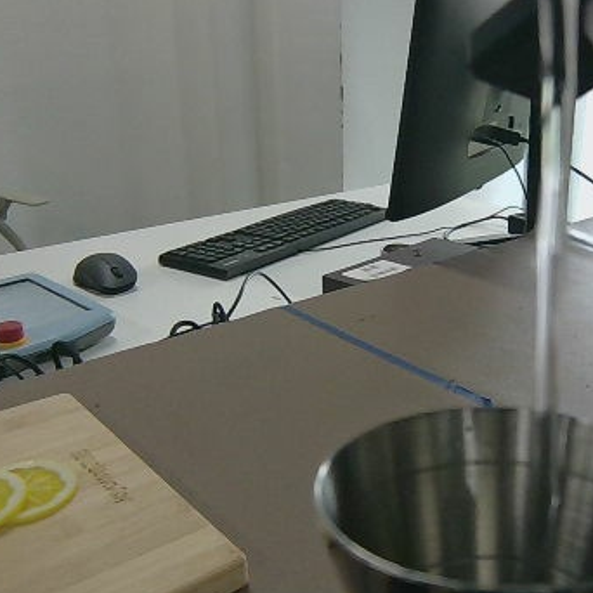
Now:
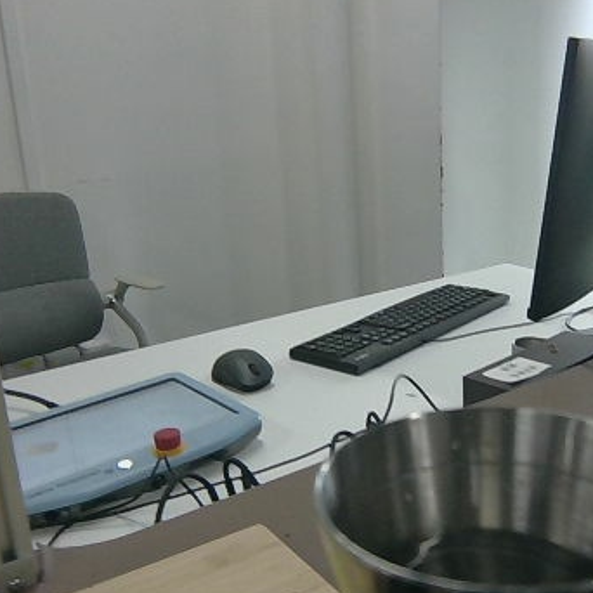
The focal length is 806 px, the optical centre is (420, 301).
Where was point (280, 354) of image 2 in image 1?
[149, 260]
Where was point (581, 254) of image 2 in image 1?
[444, 158]
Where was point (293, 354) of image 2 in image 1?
[163, 260]
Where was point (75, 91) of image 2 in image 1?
out of view
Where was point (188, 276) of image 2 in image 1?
[79, 196]
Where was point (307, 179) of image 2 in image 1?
[206, 98]
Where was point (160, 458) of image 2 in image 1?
[0, 350]
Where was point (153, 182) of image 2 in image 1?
[39, 95]
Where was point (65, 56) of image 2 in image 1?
out of view
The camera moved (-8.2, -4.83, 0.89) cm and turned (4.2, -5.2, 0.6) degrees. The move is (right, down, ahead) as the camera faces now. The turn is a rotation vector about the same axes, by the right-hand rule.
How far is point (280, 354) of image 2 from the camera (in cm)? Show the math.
In image 1: (149, 260)
Lens distortion: small
Corrected for the turn = (149, 260) rotated by (-4.2, 5.2, -0.6) degrees = (228, 322)
Parallax in x = 228 - 280 = -52 px
Pixels from centre = 228 - 420 = -192 px
Depth = (focal length · move right - pixels from centre · move ahead) / parallax = (806 · (-8.2) - (-192) · 0.89) / (-52) = (-6609.2 - (-170.88)) / (-52) = -6438.32 / (-52) = 123.8 cm
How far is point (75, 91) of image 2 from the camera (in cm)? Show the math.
In image 1: out of view, so can't triangulate
Estimated depth ≈ 230.3 cm
